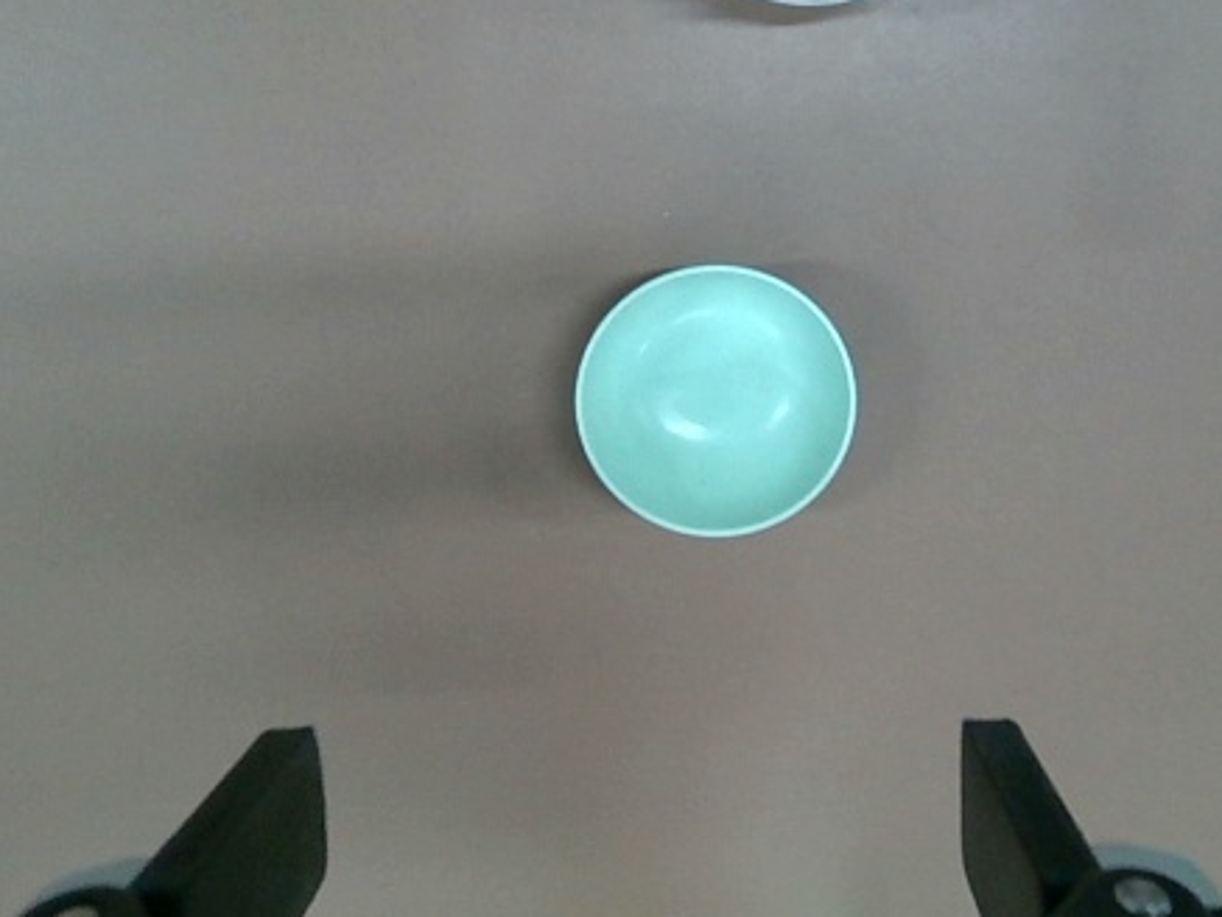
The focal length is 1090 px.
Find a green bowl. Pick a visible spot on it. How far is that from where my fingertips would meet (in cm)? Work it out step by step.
Where the fingertips would meet: pixel (643, 742), depth ≈ 16.4 cm
Green bowl: pixel (717, 384), depth ≈ 56.1 cm
Forward = object depth - fingertip depth = 56.1 - 16.4 = 39.7 cm
Right of the fingertips ≈ 1.2 cm
Down from the fingertips ≈ -4.1 cm
Total distance = sqrt(forward^2 + right^2 + down^2) = sqrt(39.7^2 + 1.2^2 + (-4.1)^2) = 39.9 cm
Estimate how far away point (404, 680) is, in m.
0.60
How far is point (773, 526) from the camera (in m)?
0.58
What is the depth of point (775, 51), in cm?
53.0
